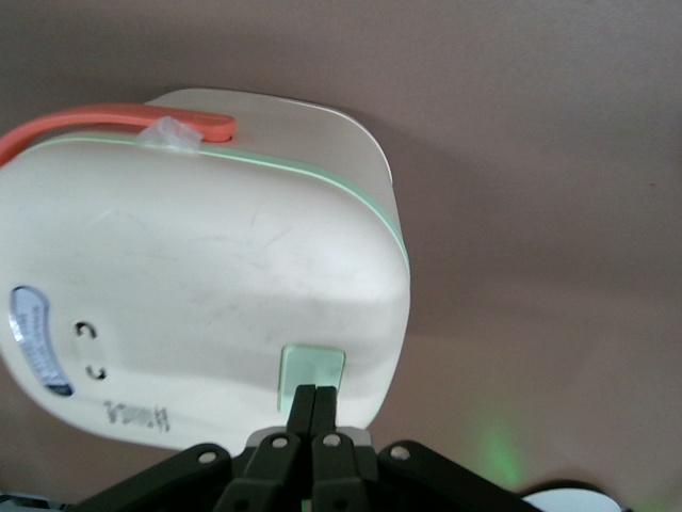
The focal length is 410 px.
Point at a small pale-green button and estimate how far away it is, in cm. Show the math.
Position in the image: (306, 365)
Edges: (280, 378), (339, 382)
Apparent size = √((339 − 280)² + (382 − 378)²) = 59 px
Actual size ≈ 2.5 cm
Depth = focal length × actual size / apparent size = 410 × 2.5 / 59 = 17.4 cm
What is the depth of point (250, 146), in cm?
16.9
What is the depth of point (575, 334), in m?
0.39
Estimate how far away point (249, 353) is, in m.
0.17
